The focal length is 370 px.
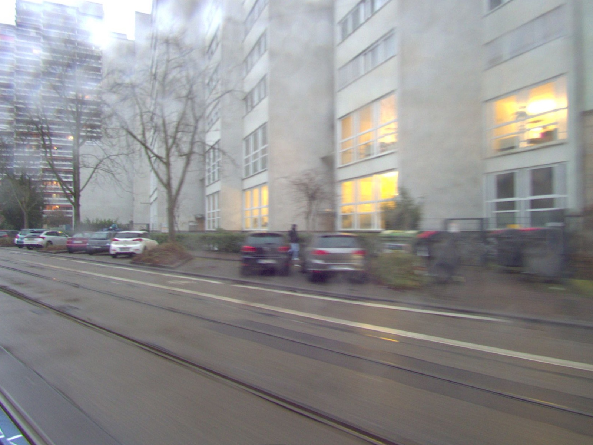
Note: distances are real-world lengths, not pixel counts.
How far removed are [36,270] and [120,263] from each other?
12.8 ft

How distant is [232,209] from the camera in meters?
26.9

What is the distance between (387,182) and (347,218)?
3.38 metres

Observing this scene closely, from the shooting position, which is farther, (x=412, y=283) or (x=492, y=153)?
(x=492, y=153)

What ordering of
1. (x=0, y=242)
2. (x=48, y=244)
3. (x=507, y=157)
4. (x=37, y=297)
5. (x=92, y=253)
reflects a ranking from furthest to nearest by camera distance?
(x=0, y=242)
(x=48, y=244)
(x=92, y=253)
(x=507, y=157)
(x=37, y=297)

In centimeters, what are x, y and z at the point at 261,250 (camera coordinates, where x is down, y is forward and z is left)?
(89, 1196, 114)

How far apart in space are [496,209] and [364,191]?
23.6ft

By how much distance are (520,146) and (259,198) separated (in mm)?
14547

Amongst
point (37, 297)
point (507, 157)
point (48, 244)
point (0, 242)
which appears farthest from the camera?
point (0, 242)

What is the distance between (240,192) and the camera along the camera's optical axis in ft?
89.2

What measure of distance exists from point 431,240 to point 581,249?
3274 mm

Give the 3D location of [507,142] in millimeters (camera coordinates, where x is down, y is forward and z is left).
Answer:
(-3903, 19046, -10552)

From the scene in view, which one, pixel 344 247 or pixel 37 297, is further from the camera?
pixel 344 247

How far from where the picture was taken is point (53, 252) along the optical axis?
23.5 meters

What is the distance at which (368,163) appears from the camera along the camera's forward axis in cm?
1967

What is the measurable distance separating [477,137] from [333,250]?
13.3m

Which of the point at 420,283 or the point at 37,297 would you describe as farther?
the point at 420,283

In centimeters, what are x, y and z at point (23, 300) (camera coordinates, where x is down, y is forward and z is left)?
(164, 770, 589)

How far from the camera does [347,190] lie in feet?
74.0

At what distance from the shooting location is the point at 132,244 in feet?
62.7

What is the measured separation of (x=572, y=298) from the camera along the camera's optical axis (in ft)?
27.6

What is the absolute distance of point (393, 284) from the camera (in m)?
9.90

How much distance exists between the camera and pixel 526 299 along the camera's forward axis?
814 centimetres
